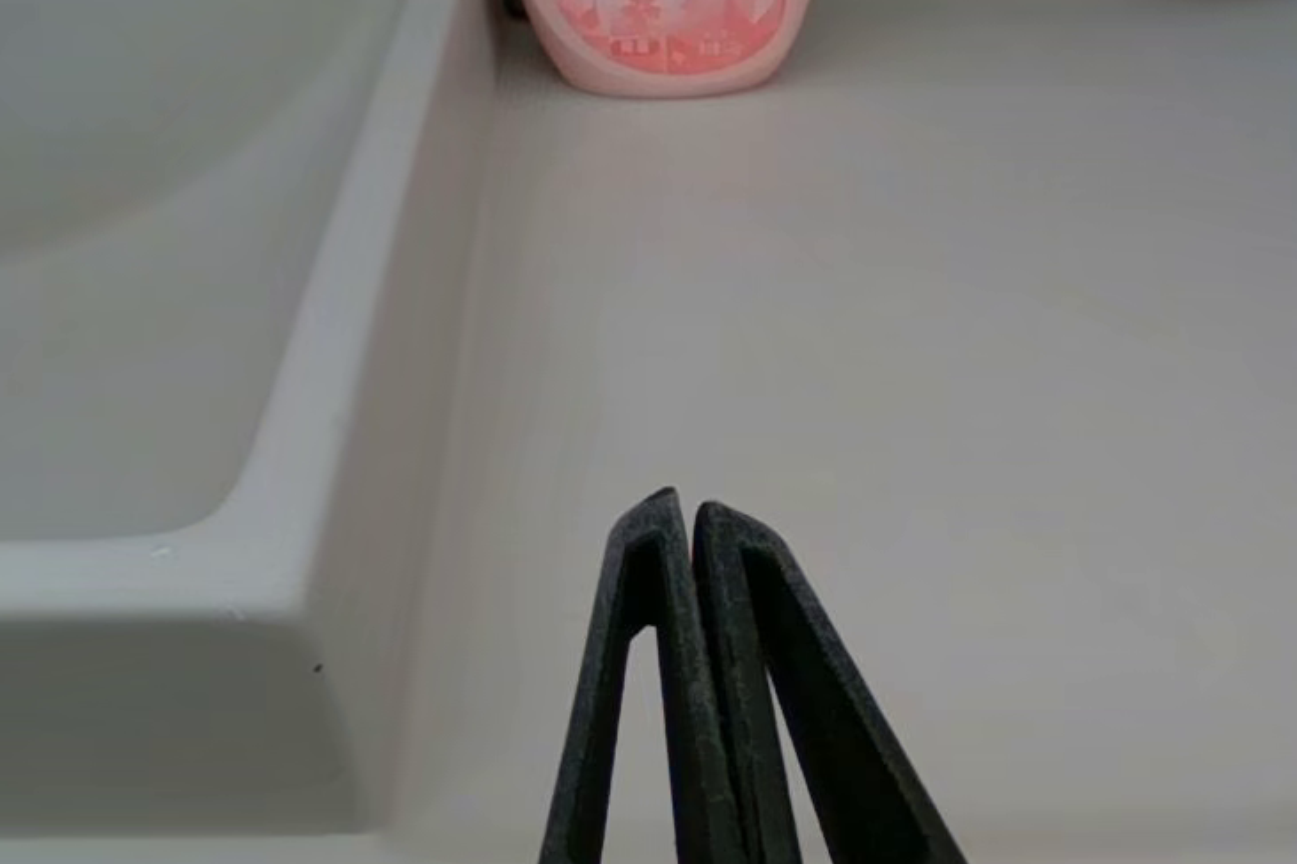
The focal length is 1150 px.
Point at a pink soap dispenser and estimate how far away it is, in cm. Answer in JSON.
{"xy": [655, 13], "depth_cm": 38.2}
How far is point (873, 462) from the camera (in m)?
0.270
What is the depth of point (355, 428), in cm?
20.0
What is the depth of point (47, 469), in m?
0.334
